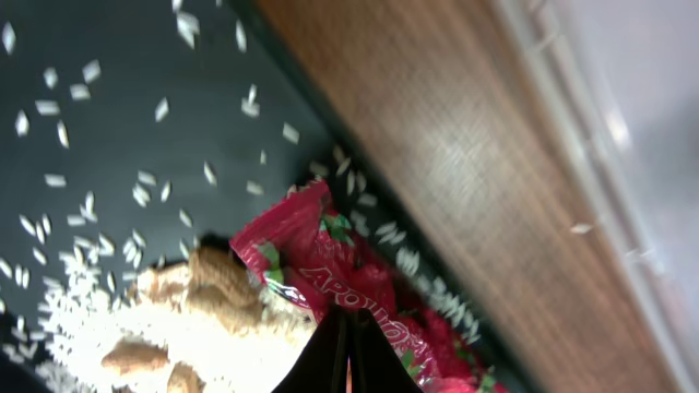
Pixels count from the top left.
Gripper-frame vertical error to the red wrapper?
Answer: up 0.9 cm
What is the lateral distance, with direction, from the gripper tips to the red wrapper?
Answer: left 1.5 cm
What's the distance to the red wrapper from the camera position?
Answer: ~11.1 cm
